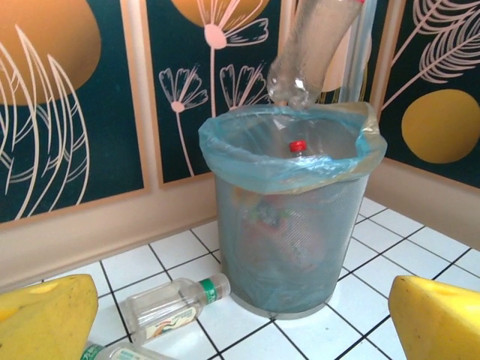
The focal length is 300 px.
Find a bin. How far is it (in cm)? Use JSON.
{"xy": [289, 210], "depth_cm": 36.7}
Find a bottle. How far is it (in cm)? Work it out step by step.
Position in the image: (170, 305)
Endpoints: (128, 323), (227, 279)
Size in pixels = √((227 - 128)² + (323 - 279)²) = 108 px
Real size ≈ 16.5 cm
Depth = focal length × real size / size in pixels = 300 × 16.5 / 108 = 45.8 cm
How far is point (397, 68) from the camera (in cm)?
76.7
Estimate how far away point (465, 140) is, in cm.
67.9
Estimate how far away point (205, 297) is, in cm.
47.1
